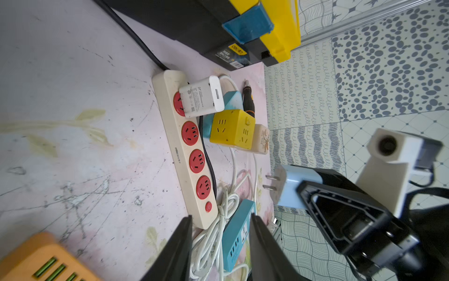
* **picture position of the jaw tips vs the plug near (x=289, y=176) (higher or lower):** Lower.
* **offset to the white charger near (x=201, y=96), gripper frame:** Left by 0.03 m / up by 0.04 m / forward by 0.16 m.
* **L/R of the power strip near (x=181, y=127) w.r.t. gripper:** Left.
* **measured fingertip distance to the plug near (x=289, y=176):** 0.10 m.
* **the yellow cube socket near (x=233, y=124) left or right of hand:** Right.
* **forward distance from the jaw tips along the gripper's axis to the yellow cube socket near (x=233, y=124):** 0.18 m.
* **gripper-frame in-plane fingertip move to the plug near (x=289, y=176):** Right by 0.07 m / down by 0.02 m.
